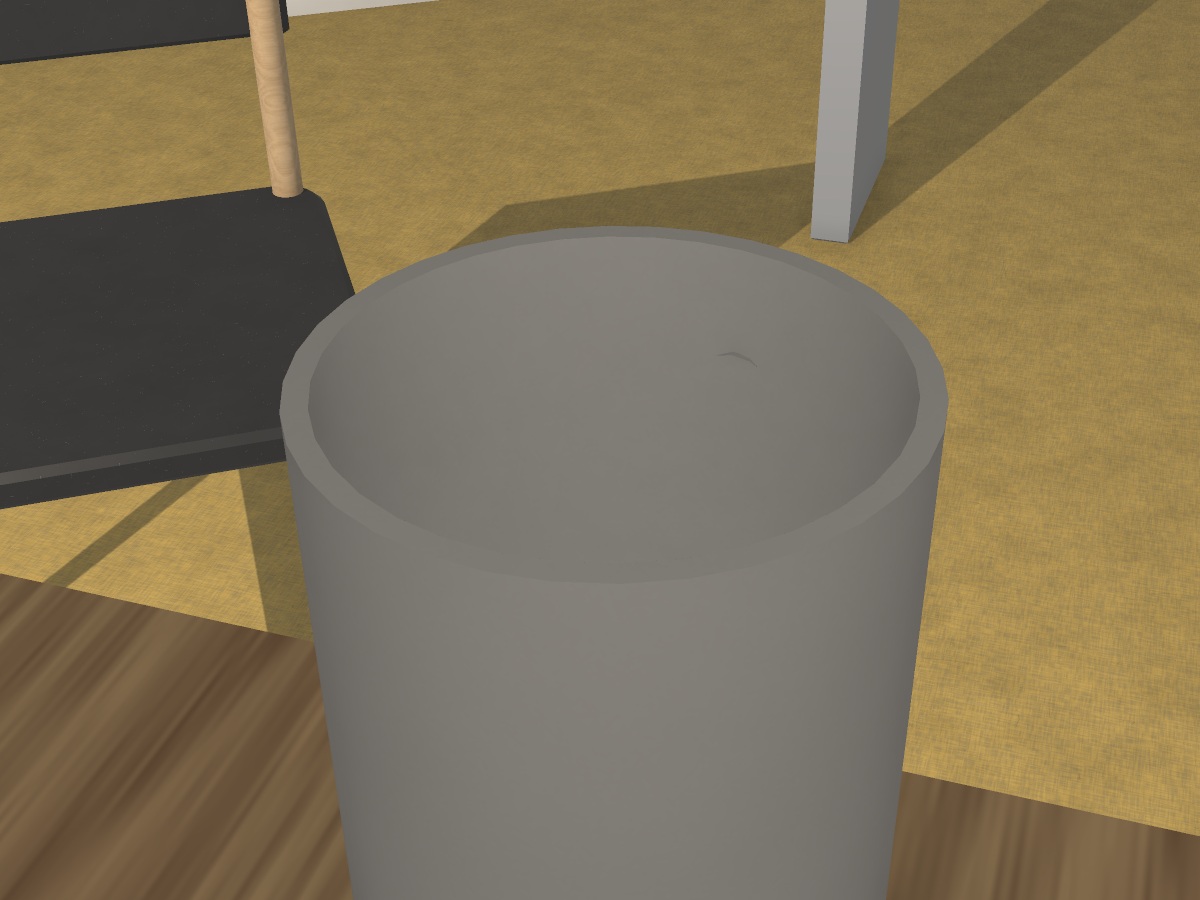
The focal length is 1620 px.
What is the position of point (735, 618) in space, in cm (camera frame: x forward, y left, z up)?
(15.3, -1.3, -1.6)

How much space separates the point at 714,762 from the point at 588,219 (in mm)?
2330

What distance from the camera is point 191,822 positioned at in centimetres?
25.6

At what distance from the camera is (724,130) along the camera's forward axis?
2.73 meters

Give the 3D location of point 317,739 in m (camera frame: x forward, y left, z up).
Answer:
(0.271, 0.047, -0.048)

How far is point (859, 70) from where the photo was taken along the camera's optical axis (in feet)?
7.31

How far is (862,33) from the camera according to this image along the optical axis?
7.215 ft

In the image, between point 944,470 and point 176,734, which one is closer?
point 176,734

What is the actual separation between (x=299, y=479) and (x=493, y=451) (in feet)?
0.18

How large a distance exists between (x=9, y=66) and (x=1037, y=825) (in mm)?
3104

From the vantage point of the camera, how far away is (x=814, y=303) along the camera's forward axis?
0.20m

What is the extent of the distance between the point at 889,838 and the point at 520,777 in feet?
0.19

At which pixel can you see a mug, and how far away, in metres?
(616, 669), 0.154 metres

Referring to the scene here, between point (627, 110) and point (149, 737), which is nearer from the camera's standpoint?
point (149, 737)

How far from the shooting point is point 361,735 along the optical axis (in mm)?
177

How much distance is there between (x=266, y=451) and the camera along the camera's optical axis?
1169 mm

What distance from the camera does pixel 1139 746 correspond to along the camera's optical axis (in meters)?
1.53

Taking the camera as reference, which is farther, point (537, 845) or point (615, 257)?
point (615, 257)
